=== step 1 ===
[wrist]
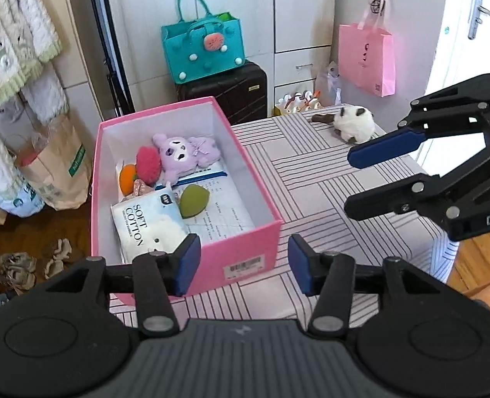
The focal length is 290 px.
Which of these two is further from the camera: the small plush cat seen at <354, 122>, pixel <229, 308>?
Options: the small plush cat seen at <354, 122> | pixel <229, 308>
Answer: the small plush cat seen at <354, 122>
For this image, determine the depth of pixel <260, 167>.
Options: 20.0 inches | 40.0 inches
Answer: 20.0 inches
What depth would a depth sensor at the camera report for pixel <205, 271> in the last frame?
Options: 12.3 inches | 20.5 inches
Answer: 12.3 inches
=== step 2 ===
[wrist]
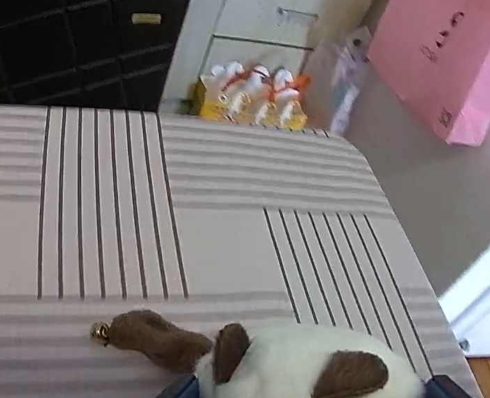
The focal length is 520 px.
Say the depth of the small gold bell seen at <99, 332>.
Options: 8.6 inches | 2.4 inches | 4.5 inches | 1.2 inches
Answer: 8.6 inches
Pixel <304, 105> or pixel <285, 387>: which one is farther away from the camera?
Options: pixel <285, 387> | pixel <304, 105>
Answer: pixel <304, 105>
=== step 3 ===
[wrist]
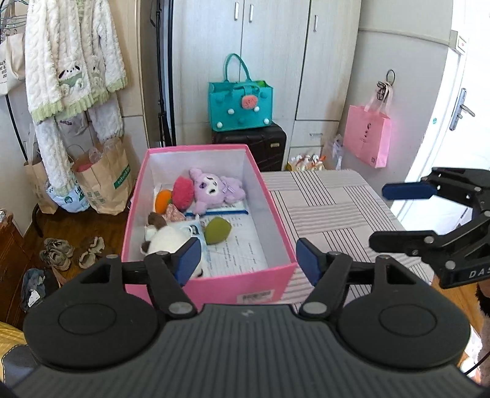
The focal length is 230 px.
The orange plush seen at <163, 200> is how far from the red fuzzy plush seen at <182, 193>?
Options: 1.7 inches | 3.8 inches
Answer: 1.7 inches
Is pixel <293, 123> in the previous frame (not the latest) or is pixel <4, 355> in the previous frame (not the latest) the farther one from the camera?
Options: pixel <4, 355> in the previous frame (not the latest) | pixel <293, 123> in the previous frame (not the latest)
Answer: pixel <293, 123> in the previous frame (not the latest)
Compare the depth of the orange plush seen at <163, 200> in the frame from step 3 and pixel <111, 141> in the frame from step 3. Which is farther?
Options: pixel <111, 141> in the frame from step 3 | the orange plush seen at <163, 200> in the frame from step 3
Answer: pixel <111, 141> in the frame from step 3
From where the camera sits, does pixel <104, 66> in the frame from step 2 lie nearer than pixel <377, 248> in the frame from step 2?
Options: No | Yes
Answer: No
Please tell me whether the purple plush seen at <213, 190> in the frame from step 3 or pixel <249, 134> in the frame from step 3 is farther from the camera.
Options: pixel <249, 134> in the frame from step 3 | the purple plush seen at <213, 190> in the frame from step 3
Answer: pixel <249, 134> in the frame from step 3
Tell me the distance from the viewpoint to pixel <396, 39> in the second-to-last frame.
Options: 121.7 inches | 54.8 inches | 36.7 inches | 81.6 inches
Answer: 36.7 inches
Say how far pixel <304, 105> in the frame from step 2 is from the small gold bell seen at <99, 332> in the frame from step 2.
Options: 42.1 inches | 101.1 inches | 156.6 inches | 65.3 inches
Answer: 42.1 inches
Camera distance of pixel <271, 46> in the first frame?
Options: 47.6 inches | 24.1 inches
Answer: 47.6 inches
